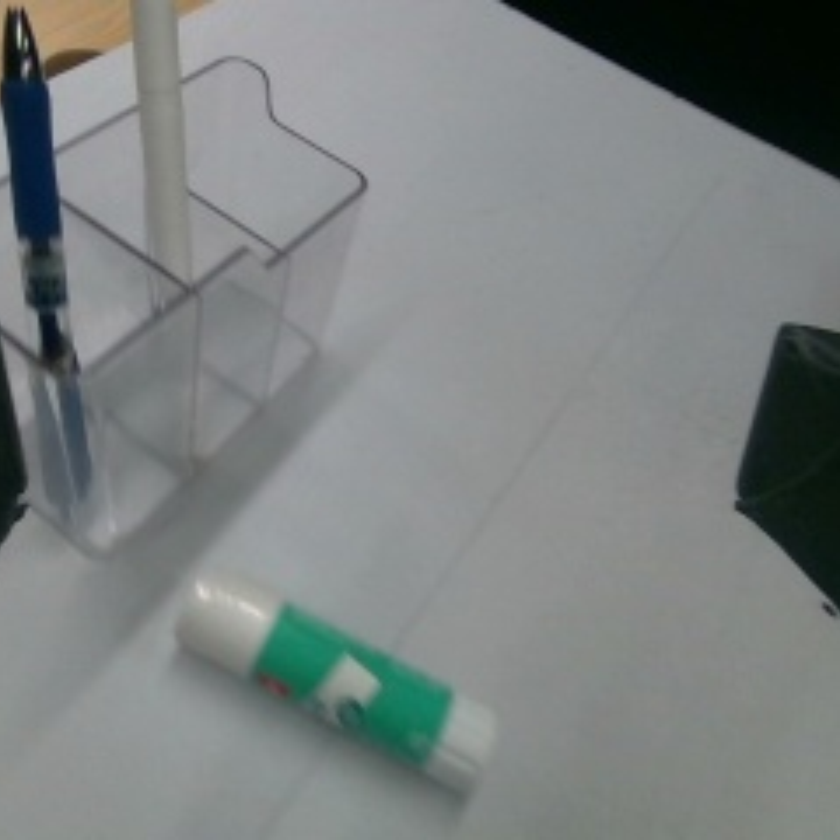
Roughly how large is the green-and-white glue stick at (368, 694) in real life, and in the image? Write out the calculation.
Physical span: about 9.5 cm
Opposite edges: (191, 599), (486, 758)
Span in the image = sqrt((486 - 191)^2 + (758 - 599)^2) = 335 px
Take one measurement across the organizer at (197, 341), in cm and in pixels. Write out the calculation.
Physical span: about 10.8 cm
Opposite edges: (86, 135), (243, 425)
Span in the image = sqrt((243 - 86)^2 + (425 - 135)^2) = 330 px
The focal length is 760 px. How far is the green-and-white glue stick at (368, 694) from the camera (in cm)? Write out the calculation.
Distance from the camera = focal length * physical span / span in the image = 760 * 9.5 / 335 = 21.6 cm
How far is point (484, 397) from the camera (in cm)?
31.5
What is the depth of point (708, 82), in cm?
92.1
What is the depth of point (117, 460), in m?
0.207
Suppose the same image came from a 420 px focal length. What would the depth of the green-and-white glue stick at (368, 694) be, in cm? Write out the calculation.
Distance from the camera = focal length * physical span / span in the image = 420 * 9.5 / 335 = 11.9 cm
